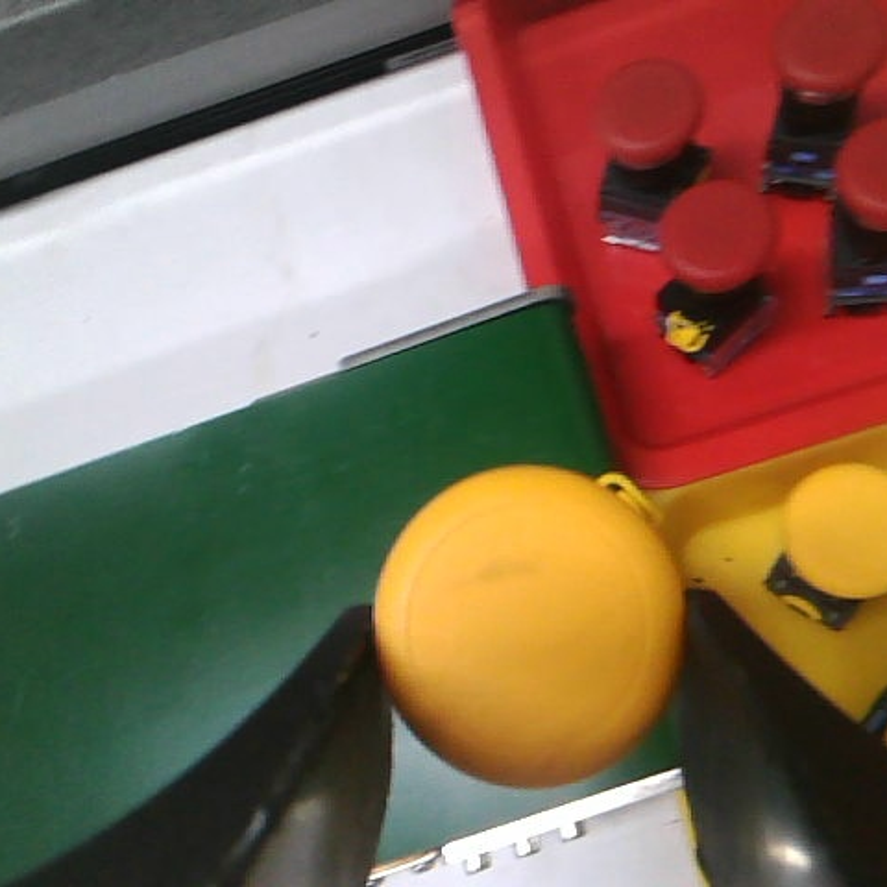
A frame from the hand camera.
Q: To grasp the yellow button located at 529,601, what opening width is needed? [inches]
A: That'd be about 1.4 in.
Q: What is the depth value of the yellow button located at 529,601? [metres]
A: I'd estimate 0.104 m.
